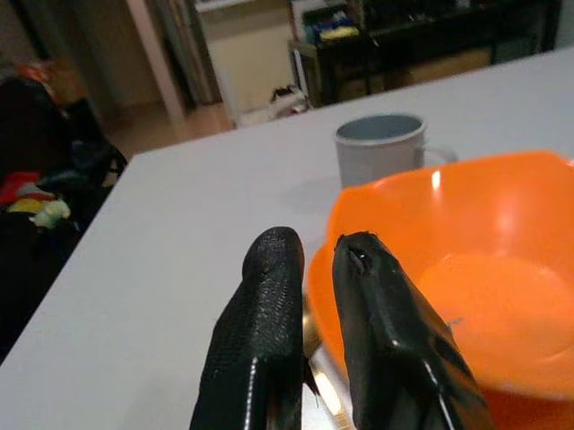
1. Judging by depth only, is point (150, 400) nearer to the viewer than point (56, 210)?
yes
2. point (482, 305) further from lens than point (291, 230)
yes
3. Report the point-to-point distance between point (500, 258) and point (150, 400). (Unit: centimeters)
about 25.4 centimetres
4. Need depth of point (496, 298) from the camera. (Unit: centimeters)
about 23.7 centimetres
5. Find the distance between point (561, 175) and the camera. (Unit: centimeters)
about 24.2 centimetres
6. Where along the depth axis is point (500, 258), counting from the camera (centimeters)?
about 25.4 centimetres
